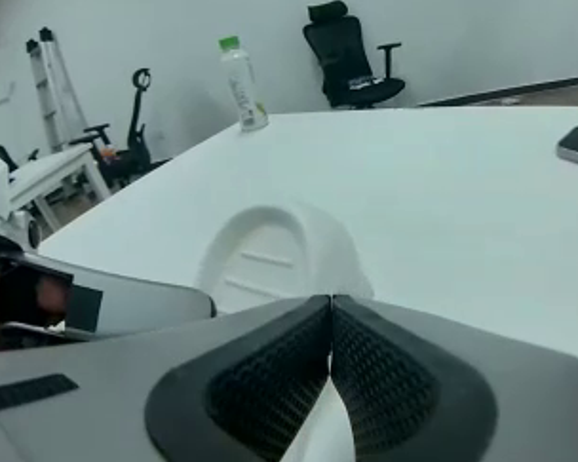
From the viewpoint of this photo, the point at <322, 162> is 42 cm away.
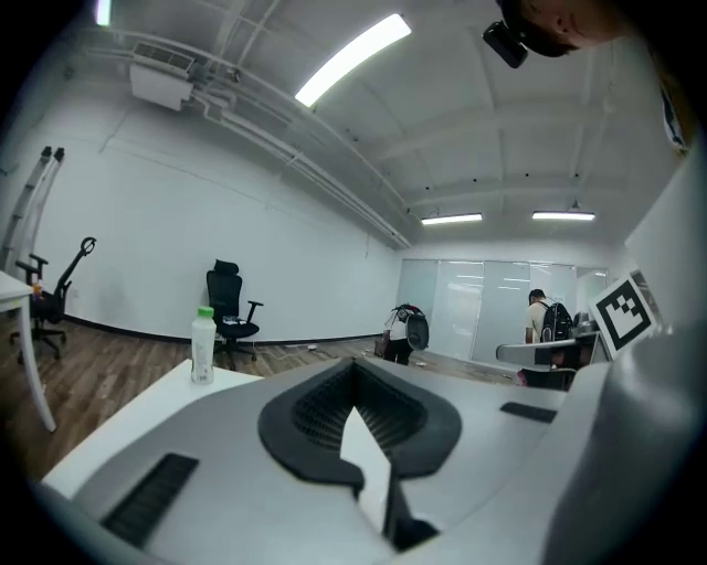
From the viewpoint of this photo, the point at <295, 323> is 284 cm away.
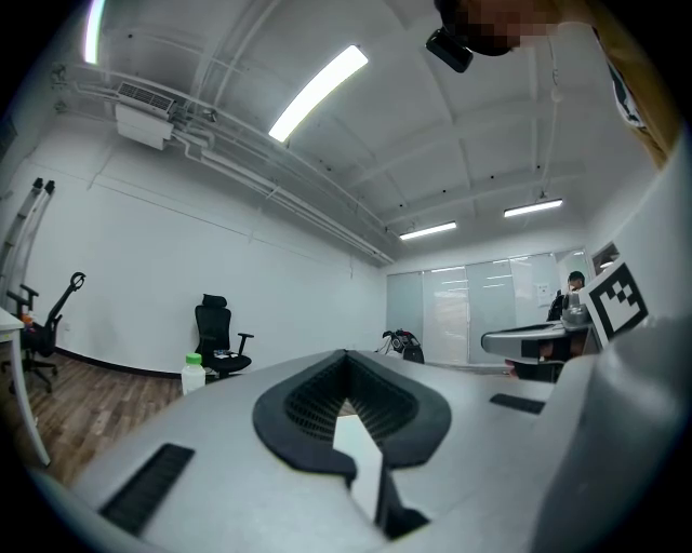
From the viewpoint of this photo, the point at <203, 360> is 137 cm away.
